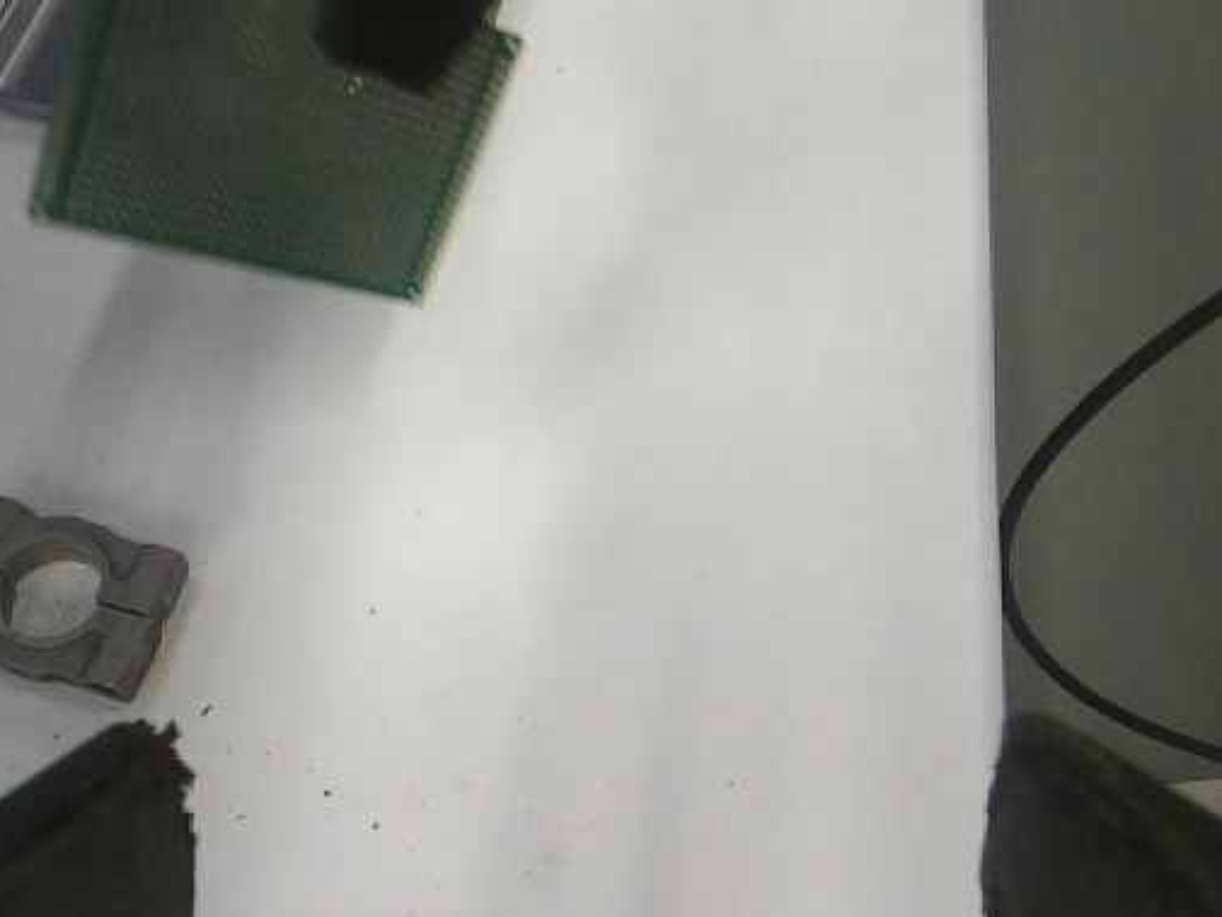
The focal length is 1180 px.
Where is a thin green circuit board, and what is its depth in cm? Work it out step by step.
Pixel: (206, 131)
Opposite edges: (63, 78), (467, 167)
Apparent size = √((467 − 63)² + (167 − 78)²) = 414 px
Actual size ≈ 7.1 cm
Distance = focal length × actual size / apparent size = 1180 × 7.1 / 414 = 20.2 cm
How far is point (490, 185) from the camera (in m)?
0.382
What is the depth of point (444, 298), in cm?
35.8
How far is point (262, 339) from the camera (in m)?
0.345
